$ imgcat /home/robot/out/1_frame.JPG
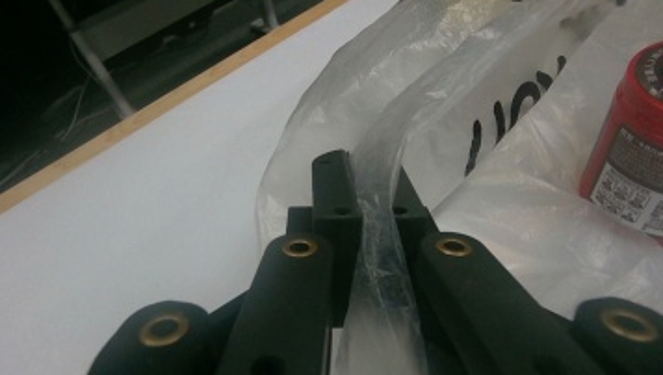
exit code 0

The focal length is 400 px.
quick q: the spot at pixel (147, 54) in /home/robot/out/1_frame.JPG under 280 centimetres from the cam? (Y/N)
Y
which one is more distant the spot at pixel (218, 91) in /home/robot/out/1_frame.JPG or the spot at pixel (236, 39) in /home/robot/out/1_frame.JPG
the spot at pixel (236, 39) in /home/robot/out/1_frame.JPG
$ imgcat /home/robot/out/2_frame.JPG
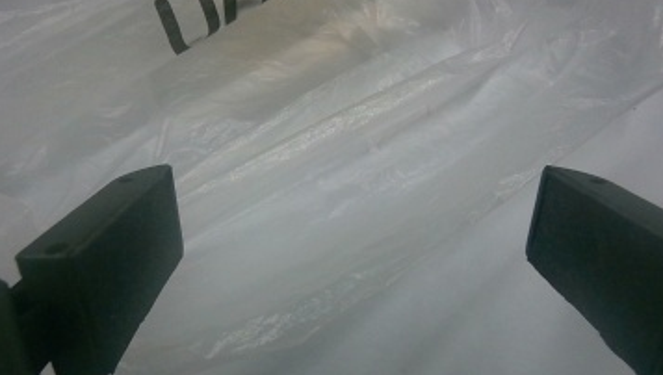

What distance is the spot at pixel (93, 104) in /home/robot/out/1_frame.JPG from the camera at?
169.3 centimetres
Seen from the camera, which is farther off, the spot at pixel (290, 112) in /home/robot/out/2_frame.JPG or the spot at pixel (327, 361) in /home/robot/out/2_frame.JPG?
the spot at pixel (290, 112) in /home/robot/out/2_frame.JPG
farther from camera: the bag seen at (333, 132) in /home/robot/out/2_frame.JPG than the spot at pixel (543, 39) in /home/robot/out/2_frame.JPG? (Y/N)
N
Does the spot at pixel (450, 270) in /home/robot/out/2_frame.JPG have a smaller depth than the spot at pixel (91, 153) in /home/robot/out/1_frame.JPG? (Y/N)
Y
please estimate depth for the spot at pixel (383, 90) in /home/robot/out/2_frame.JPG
20.3 centimetres
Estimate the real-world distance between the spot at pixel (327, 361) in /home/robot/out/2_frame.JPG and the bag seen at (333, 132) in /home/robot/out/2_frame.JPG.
9.7 centimetres
